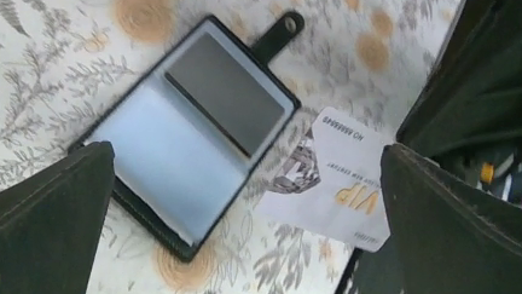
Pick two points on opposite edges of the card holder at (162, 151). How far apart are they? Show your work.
Real size ~ 10.0 cm
Opposite edges: (161, 60), (261, 160)
Size in pixels = sqrt((261 - 161)**2 + (160 - 60)**2) = 141 px
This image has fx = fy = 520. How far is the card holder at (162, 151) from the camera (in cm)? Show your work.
Depth = focal length * real size / size in pixels = 520 * 10.0 / 141 = 36.9 cm
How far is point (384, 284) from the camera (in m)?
0.395
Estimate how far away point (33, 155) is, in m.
0.308
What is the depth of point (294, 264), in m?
0.367
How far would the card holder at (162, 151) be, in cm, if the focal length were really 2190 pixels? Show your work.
Depth = focal length * real size / size in pixels = 2190 * 10.0 / 141 = 155.3 cm
